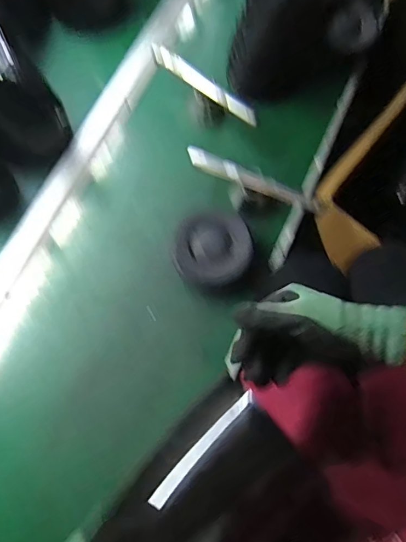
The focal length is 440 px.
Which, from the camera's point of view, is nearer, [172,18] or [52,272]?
[52,272]

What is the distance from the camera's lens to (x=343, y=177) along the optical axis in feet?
2.228

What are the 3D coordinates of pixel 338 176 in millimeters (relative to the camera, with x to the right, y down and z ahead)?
(216, -151, 684)

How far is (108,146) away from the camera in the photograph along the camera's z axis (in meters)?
0.721

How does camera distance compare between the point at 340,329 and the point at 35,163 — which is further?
the point at 35,163

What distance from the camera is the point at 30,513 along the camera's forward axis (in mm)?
572

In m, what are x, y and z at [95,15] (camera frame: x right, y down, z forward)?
(-0.187, -0.447, 0.744)

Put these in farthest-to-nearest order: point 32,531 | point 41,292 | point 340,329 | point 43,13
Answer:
point 43,13 → point 41,292 → point 32,531 → point 340,329

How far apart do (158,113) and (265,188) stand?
24.8 centimetres

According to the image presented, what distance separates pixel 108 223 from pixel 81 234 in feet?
0.145

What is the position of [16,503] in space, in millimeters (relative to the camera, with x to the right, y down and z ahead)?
(-236, 293, 573)

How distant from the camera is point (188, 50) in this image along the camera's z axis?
0.849 meters

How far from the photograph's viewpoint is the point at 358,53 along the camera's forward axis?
73.0 cm

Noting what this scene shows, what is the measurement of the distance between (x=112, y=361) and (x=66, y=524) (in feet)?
0.666

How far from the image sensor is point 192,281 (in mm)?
633

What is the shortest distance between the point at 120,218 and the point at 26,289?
173mm

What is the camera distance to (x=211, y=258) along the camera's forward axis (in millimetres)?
621

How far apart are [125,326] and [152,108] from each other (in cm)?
37.7

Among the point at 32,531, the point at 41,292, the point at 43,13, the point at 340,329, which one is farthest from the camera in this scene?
the point at 43,13

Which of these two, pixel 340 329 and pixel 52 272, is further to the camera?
pixel 52 272

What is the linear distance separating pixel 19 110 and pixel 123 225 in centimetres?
21.4

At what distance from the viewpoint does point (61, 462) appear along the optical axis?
589 mm

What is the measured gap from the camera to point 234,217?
63.4cm
